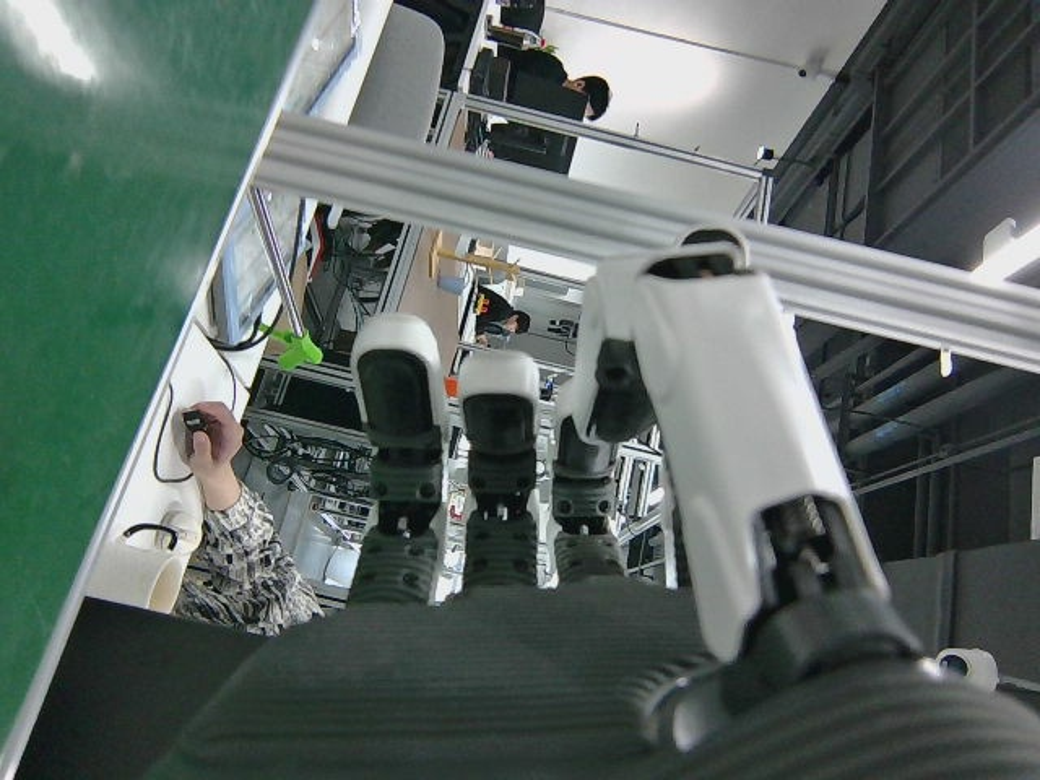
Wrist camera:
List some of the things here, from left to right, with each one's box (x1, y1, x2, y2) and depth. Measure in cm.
1. aluminum profile bar: [255, 114, 1040, 372], 60.0 cm
2. gray chair: [327, 5, 444, 229], 159.0 cm

